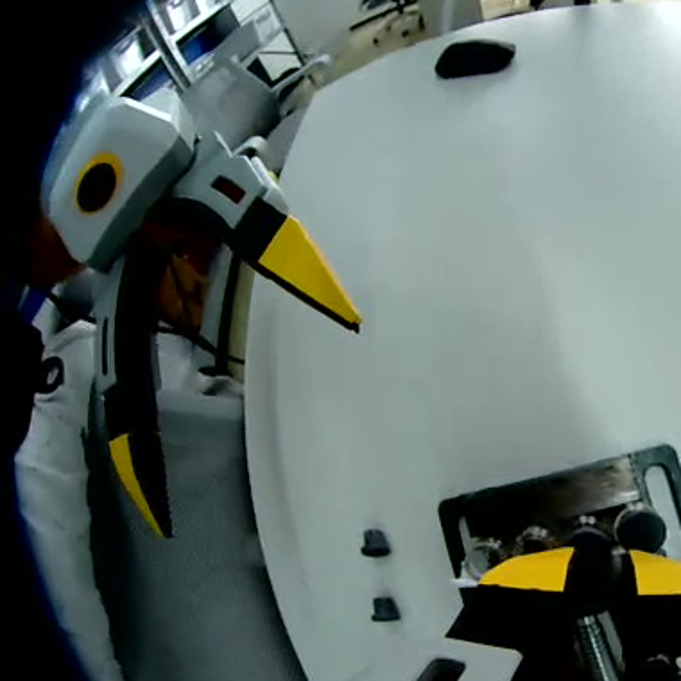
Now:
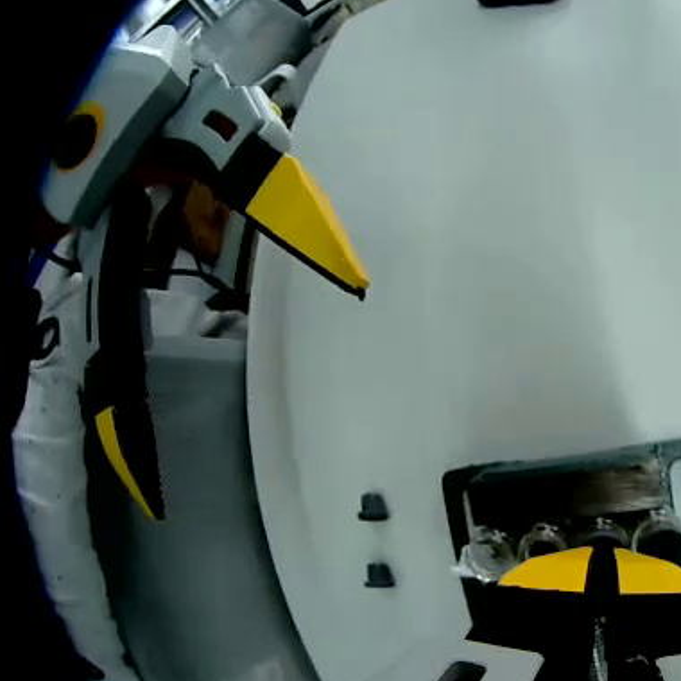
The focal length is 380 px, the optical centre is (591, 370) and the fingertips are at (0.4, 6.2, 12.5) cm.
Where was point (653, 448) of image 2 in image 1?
[626, 456]
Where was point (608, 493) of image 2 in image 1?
[589, 493]
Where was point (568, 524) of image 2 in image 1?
[554, 526]
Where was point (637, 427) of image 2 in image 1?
[609, 439]
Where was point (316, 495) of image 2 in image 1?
[317, 538]
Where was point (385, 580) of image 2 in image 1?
[391, 613]
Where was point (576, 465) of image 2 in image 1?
[557, 477]
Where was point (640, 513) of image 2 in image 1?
[619, 507]
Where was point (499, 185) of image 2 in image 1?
[464, 239]
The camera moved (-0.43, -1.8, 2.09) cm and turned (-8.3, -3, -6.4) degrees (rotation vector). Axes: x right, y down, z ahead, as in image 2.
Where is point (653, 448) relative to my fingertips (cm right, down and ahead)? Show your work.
Match in image 1: (626, 456)
Lens distortion: small
Corrected for the turn = (626, 456) rotated by (8.3, 3, 6.4) degrees = (639, 404)
Shift in y = 404 - 448 = -44 px
Pixels from centre = 404 - 370 = 34 px
Depth = (focal length * move down - pixels from centre * move ahead) / shift = (380 * (-1.8) - 34 * 2.09) / (-44) = (-684 - 71.06) / (-44) = -755.06 / (-44) = 17.2 cm
Right of the camera = (x - centre x) * depth / focal length = (653 - 591) * 17.2 / 380 = 2.8 cm
Down from the camera = (y - centre y) * depth / focal length = (448 - 370) * 17.2 / 380 = 3.5 cm
Offset = (right, down, depth) - fingertips = (2.8, 3.5, 17.2) - (0.4, 6.2, 12.5) = (2.4, -2.7, 4.7) cm
Is that point where the fingertips would close? no
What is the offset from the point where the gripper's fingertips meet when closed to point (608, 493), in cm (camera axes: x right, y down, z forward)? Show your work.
Match in image 1: (589, 493)
Lens distortion: small
Corrected for the turn = (589, 493) rotated by (8.3, 3, 6.4) degrees = (598, 435)
Shift in y = 435 - 493 = -58 px
Pixels from centre = 435 - 370 = 65 px
Depth = (focal length * move down - pixels from centre * move ahead) / shift = (380 * (-1.8) - 65 * 2.09) / (-58) = (-684 - 135.85) / (-58) = -819.85 / (-58) = 14.1 cm
Right of the camera = (x - centre x) * depth / focal length = (608 - 591) * 14.1 / 380 = 0.6 cm
Down from the camera = (y - centre y) * depth / focal length = (493 - 370) * 14.1 / 380 = 4.6 cm
Offset = (right, down, depth) - fingertips = (0.6, 4.6, 14.1) - (0.4, 6.2, 12.5) = (0.2, -1.6, 1.6) cm
Is that point where the fingertips would close? no
